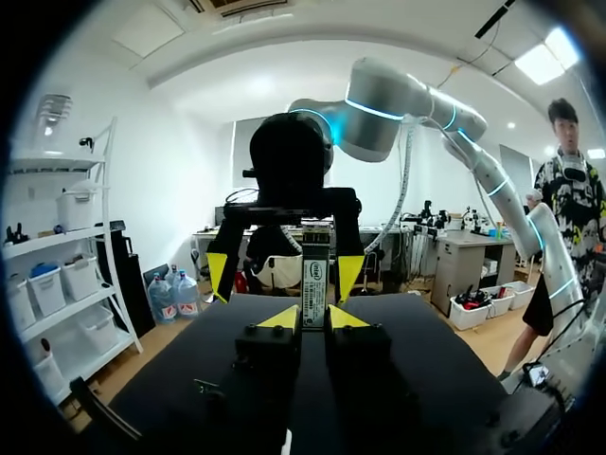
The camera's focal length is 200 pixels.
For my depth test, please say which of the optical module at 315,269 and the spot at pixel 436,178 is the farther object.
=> The spot at pixel 436,178 is farther.
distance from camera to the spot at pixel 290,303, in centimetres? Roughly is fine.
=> I'd estimate 59 centimetres.
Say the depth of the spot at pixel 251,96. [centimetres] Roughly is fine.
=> Looks like 222 centimetres.
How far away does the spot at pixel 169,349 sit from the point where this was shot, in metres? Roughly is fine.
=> The depth is 0.30 metres.
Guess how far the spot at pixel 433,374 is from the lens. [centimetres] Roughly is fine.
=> Close to 25 centimetres.
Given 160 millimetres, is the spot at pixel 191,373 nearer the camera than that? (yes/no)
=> no
